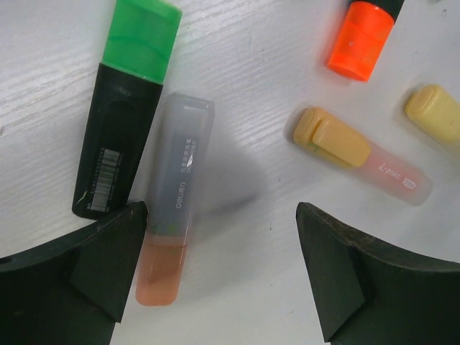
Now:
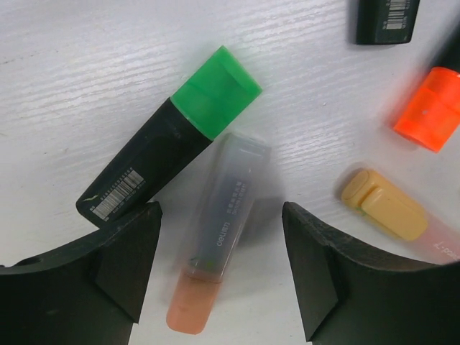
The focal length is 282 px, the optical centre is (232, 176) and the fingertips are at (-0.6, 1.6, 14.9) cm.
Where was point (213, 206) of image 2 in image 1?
[166, 168]
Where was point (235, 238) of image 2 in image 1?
[194, 197]
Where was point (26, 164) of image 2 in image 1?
out of view
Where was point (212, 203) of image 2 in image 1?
[165, 165]
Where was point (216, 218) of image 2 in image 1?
[171, 181]
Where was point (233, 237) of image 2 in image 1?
[191, 196]
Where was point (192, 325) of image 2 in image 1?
[164, 296]
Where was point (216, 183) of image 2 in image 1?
[166, 145]
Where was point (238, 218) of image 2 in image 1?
[193, 175]
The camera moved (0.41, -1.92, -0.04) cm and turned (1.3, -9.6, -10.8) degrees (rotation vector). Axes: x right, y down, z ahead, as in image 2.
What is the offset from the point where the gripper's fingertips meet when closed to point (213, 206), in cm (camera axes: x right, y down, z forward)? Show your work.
Same point in image 1: (166, 168)
Lens distortion: small
With the camera's turn undone = (166, 168) rotated by (-1.3, 9.6, 10.8) degrees = (216, 167)
Parallax in y = 167 - 206 = -39 px
Pixels from centre = 167 - 176 = -9 px
Depth = (focal length * move down - pixels from centre * move ahead) / parallax = (282 * (-1.92) - (-9) * (-0.04)) / (-39) = (-541.44 - 0.36) / (-39) = -541.8 / (-39) = 13.9 cm
Right of the camera = (x - centre x) * depth / focal length = (213 - 232) * 13.9 / 282 = -0.9 cm
Down from the camera = (y - centre y) * depth / focal length = (206 - 176) * 13.9 / 282 = 1.5 cm
Offset = (right, down, depth) - fingertips = (-0.9, 1.5, 13.9) - (-0.6, 1.6, 14.9) = (-0.3, -0.1, -1.0) cm
If I closed now, would that point be between the fingertips? yes
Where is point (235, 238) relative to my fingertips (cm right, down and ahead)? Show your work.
Same point in image 1: (194, 197)
Lens distortion: small
With the camera's turn undone = (194, 197) rotated by (-1.3, 9.6, 10.8) degrees = (237, 200)
Parallax in y = 200 - 238 = -38 px
Pixels from centre = 200 - 176 = 24 px
Depth = (focal length * move down - pixels from centre * move ahead) / parallax = (282 * (-1.92) - 24 * (-0.04)) / (-38) = (-541.44 - (-0.96)) / (-38) = -540.48 / (-38) = 14.2 cm
Right of the camera = (x - centre x) * depth / focal length = (235 - 232) * 14.2 / 282 = 0.2 cm
Down from the camera = (y - centre y) * depth / focal length = (238 - 176) * 14.2 / 282 = 3.1 cm
Offset = (right, down, depth) - fingertips = (0.2, 3.1, 14.2) - (-0.6, 1.6, 14.9) = (0.8, 1.5, -0.7) cm
If I closed now, would that point be between the fingertips? yes
